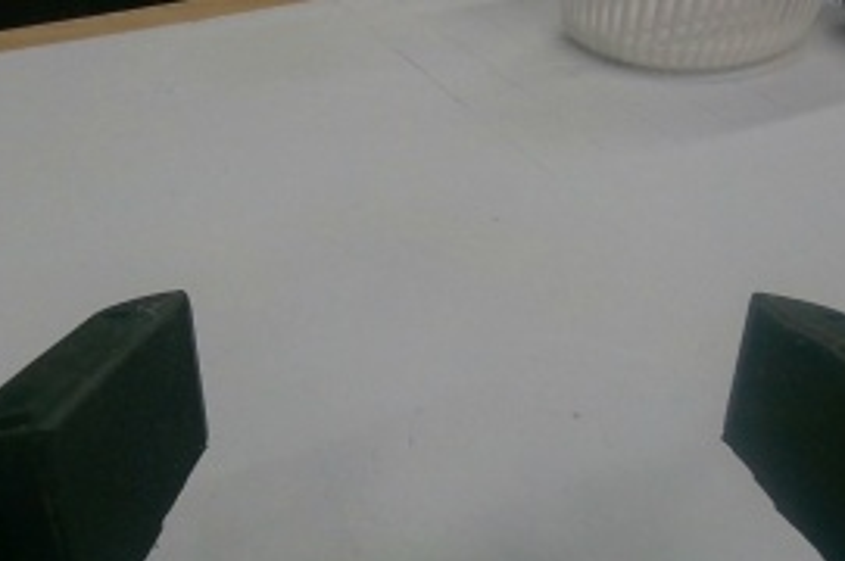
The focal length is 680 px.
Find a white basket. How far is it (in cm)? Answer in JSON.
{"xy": [671, 35], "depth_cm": 29.7}
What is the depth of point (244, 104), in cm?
29.2
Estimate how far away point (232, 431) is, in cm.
16.6
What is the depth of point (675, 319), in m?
0.195
